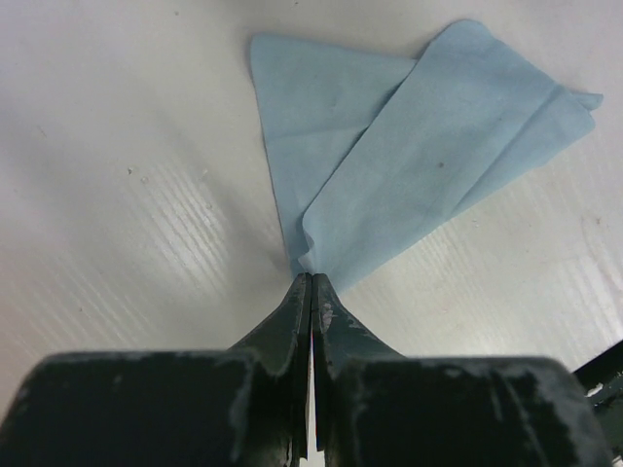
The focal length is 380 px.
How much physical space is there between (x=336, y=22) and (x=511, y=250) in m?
0.121

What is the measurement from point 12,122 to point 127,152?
3.9 cm

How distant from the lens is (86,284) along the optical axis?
0.480ft

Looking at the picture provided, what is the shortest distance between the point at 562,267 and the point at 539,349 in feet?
0.138

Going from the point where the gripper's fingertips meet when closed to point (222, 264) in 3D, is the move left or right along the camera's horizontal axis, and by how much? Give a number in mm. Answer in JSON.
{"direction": "left", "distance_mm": 36}

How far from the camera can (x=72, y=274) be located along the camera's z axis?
0.145 metres

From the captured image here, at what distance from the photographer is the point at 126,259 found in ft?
0.480

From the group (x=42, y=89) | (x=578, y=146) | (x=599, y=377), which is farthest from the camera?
(x=599, y=377)

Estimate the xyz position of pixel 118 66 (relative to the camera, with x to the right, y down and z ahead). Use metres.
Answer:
(-0.070, -0.059, 0.132)

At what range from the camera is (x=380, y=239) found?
15.8 cm

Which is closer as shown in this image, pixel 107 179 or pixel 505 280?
pixel 107 179

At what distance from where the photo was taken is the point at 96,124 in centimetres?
13.5

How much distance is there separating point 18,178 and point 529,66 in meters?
0.199

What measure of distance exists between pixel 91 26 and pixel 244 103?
5.7 cm

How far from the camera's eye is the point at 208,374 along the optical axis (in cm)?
3.2

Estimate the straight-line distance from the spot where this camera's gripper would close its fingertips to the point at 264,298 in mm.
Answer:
23

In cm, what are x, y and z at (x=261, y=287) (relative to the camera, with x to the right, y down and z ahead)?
(-2.3, 2.3, 15.6)

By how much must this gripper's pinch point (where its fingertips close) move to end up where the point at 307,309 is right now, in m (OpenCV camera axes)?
(0.000, 0.002, -0.045)

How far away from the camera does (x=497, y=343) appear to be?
17.9cm

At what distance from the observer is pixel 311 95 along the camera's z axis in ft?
0.469

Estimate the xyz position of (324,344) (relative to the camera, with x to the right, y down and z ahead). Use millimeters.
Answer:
(1, 24, 80)

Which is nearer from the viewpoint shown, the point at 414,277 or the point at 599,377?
the point at 414,277

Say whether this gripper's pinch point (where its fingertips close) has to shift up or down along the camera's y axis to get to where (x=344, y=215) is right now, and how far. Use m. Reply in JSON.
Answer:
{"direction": "up", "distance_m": 0.026}

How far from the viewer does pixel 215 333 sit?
0.517 feet

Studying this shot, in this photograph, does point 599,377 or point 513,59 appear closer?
point 513,59

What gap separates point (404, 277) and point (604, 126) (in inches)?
4.29

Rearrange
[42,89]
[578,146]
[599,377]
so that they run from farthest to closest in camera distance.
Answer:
[599,377], [578,146], [42,89]
